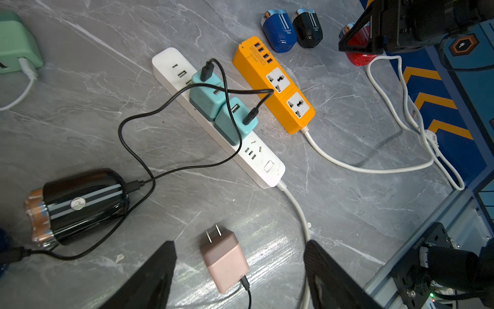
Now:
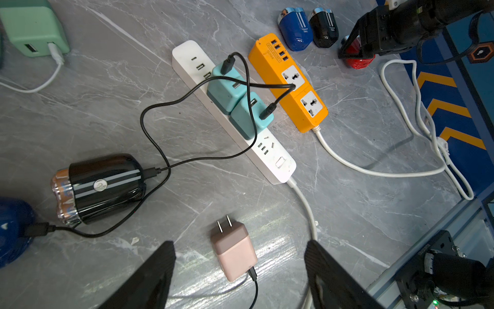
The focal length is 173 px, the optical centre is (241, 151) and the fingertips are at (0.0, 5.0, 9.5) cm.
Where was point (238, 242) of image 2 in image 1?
[228, 252]
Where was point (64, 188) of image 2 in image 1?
[39, 209]
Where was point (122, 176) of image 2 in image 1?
[102, 192]
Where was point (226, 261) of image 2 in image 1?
[216, 272]
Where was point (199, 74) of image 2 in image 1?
[181, 81]
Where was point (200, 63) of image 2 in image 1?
[181, 70]
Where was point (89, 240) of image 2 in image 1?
[69, 262]
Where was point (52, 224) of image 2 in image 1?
[28, 248]
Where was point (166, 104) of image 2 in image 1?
[146, 114]
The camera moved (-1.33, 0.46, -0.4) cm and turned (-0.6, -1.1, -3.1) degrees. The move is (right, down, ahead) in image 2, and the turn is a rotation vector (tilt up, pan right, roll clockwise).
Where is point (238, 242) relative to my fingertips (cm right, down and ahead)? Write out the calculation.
In image 1: (228, 252)
Lens distortion: small, but non-square pixels can throw off triangulation
Estimated depth ≈ 19.8 cm
Right of the camera ≈ -0.4 cm
Down from the camera ≈ 9.8 cm
Offset = (right, down, depth) - fingertips = (-0.4, 9.8, 19.8) - (0.0, 5.0, 9.5) = (-0.4, 4.8, 10.3) cm
Would closing now pinch that exact spot? no
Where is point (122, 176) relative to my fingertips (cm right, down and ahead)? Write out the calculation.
In image 1: (102, 192)
Lens distortion: small
Without the rotation = (102, 192) rotated by (0.6, 1.1, 3.1) degrees = (106, 182)
Shift in x = 106 - 122 = -16 px
Pixels from centre = 106 - 241 = -135 px
Depth = (focal length * move right - pixels from centre * move ahead) / shift = (173 * (-1.33) - (-135) * (-0.4)) / (-16) = (-230.09 - 54) / (-16) = -284.09 / (-16) = 17.8 cm
Right of the camera ≈ -12.2 cm
Down from the camera ≈ 2.4 cm
Offset = (right, down, depth) - fingertips = (-12.2, 2.4, 17.8) - (0.0, 5.0, 9.5) = (-12.2, -2.6, 8.3) cm
Would closing now pinch that exact spot? no
